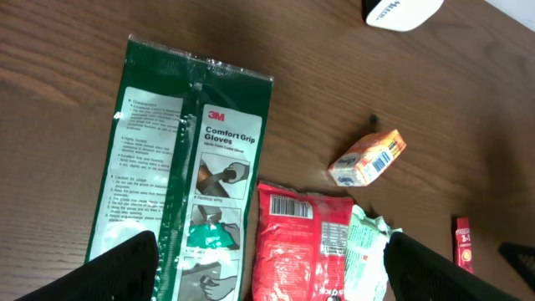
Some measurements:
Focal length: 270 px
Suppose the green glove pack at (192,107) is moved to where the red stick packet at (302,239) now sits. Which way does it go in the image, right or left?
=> Right.
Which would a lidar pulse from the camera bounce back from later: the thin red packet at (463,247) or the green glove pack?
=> The thin red packet.
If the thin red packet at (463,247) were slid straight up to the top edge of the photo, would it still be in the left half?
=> No.
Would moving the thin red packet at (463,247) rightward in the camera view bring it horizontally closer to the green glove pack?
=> No.
